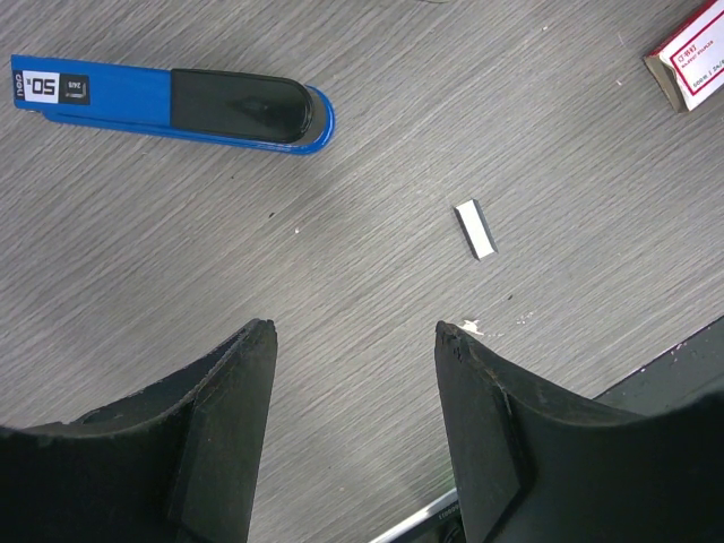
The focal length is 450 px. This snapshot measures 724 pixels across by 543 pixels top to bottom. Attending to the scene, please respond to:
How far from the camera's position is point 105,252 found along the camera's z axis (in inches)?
10.19

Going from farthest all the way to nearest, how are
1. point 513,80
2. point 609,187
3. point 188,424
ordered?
point 609,187 → point 513,80 → point 188,424

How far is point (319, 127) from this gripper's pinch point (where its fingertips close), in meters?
0.11

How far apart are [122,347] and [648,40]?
14.12 inches

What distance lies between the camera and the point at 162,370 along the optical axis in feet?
0.92

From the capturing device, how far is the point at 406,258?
27.2cm

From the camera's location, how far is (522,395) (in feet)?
0.27

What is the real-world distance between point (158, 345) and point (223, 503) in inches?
8.23

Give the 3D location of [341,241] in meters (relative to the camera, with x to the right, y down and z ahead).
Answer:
(-0.013, -0.019, 0.266)

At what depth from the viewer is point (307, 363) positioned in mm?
286

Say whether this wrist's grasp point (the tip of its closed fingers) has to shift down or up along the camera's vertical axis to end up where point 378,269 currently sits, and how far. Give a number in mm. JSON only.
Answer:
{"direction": "up", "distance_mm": 21}

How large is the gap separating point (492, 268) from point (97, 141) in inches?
9.45

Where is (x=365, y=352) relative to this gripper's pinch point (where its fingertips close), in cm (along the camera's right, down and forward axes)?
(0.5, 3.2, 13.8)

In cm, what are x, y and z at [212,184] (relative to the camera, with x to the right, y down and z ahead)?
(-8.6, -5.1, 25.3)

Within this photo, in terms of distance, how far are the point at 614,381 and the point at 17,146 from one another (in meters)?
0.40

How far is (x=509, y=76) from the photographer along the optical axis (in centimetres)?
24.7

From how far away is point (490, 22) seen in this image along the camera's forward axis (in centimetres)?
23.9

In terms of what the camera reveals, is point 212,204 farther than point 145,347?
No

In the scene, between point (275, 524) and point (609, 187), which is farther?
point (275, 524)

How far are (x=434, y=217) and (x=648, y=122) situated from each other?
0.14m

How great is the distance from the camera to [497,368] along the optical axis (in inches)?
3.87

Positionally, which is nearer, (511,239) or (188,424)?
(188,424)

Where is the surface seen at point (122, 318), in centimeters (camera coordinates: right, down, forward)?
(-14.7, 2.7, 27.0)

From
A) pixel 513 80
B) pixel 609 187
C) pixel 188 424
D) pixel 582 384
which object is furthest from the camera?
pixel 582 384

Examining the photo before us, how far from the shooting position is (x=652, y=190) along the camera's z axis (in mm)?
270

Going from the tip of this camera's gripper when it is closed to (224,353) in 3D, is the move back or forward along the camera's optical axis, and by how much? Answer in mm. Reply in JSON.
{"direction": "back", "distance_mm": 39}

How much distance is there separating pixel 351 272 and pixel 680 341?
23.0 centimetres
